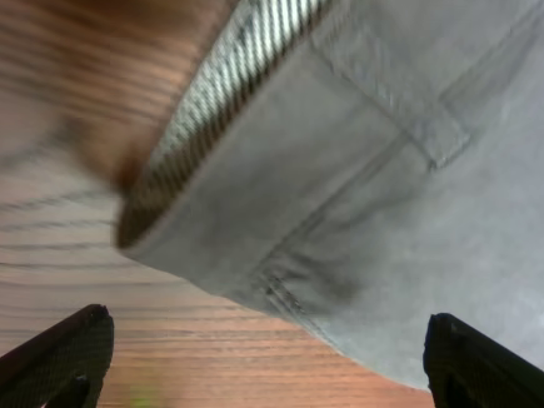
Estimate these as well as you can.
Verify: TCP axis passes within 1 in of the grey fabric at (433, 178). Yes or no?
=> No.
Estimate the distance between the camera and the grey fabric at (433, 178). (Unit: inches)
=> About 4.9 in.
